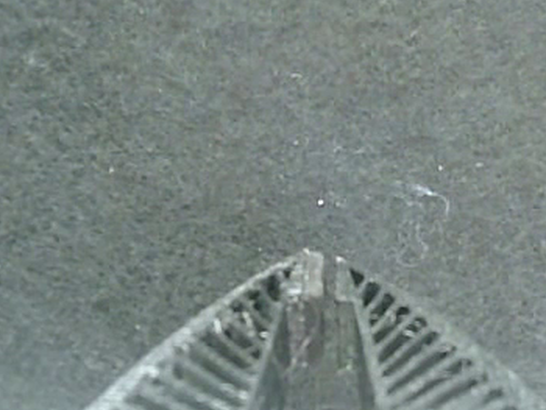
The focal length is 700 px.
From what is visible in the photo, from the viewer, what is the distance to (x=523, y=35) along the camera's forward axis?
13.6 cm

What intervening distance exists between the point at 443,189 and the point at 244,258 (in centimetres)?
4.1

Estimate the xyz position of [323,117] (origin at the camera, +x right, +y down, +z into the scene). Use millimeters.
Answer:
(10, -17, 140)

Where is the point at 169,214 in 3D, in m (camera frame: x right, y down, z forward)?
(-0.020, 0.002, 0.142)

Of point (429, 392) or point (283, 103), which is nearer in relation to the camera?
point (429, 392)

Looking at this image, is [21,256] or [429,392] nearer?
[429,392]

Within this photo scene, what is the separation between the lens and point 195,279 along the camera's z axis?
141mm

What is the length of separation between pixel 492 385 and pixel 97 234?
0.08 metres

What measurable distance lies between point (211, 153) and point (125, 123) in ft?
0.06

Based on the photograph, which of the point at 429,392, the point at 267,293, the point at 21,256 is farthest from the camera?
the point at 21,256

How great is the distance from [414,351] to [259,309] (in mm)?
27

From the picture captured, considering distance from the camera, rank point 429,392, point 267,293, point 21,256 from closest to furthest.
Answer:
point 429,392, point 267,293, point 21,256

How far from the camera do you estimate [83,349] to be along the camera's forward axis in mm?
142

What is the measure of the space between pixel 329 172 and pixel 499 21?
4.6 centimetres

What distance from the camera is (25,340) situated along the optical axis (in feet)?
0.47

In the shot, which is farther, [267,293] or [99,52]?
[99,52]

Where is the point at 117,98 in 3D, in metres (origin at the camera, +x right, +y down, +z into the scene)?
(-0.031, -0.021, 0.146)

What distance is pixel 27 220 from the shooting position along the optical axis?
0.15 metres

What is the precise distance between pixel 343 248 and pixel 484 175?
0.103 feet

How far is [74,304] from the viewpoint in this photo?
14.3 centimetres

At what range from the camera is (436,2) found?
13.9cm

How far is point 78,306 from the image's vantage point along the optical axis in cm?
14.3

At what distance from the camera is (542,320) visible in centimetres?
13.1
